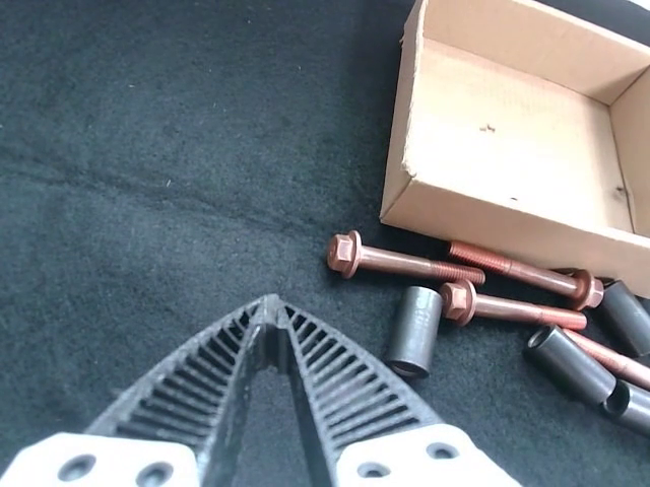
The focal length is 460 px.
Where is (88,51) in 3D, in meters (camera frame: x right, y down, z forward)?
(-0.108, -0.089, 0.221)

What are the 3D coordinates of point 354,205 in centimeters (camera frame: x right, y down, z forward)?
(1.9, -1.5, 21.7)

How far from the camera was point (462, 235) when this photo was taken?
0.21 m

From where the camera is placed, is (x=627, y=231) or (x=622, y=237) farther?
(x=627, y=231)

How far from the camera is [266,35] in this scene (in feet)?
0.84

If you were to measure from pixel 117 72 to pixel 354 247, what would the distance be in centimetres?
14.0

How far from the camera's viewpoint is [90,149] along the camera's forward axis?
0.20 meters

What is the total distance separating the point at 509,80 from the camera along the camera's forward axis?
294mm

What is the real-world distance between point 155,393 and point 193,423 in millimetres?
11

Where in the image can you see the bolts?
[401,261]

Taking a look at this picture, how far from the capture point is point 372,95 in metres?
0.26

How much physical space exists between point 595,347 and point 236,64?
0.22 metres

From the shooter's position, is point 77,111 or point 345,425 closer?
point 345,425

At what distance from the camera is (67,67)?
0.701 feet

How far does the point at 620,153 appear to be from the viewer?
0.939 ft

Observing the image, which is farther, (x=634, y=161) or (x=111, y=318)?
(x=634, y=161)

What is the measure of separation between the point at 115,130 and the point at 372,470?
18.2 centimetres

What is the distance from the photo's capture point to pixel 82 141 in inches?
7.77
